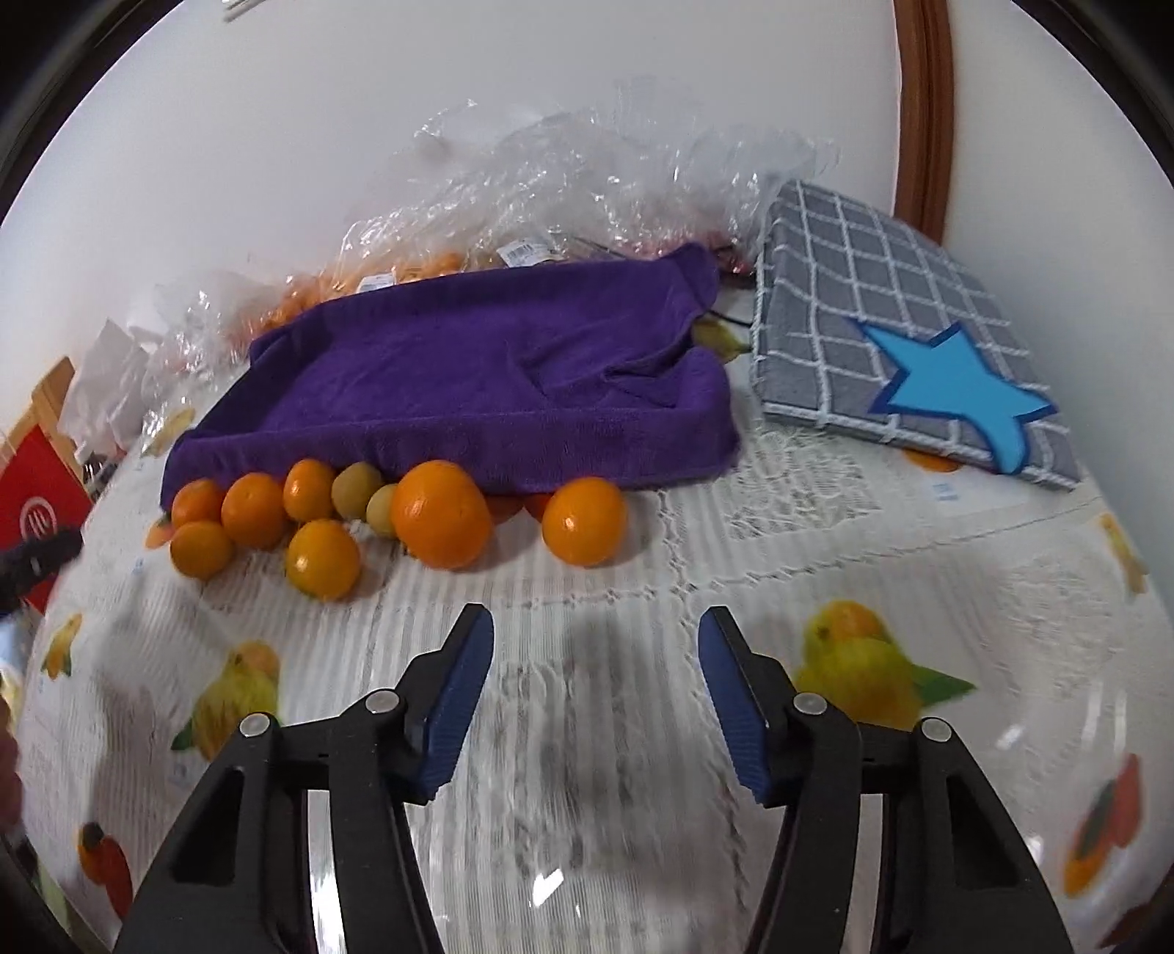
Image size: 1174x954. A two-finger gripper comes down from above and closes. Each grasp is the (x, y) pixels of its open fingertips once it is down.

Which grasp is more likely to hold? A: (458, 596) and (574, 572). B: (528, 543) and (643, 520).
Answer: B

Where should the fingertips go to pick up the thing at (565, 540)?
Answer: [[520, 546], [655, 527]]

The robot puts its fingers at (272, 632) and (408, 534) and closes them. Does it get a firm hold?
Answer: No

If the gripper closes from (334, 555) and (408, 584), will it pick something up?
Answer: No

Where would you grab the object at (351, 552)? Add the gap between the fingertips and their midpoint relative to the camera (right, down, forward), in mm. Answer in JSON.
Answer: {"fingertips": [[296, 611], [372, 542]], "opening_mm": 47, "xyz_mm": [-113, 33, 171]}

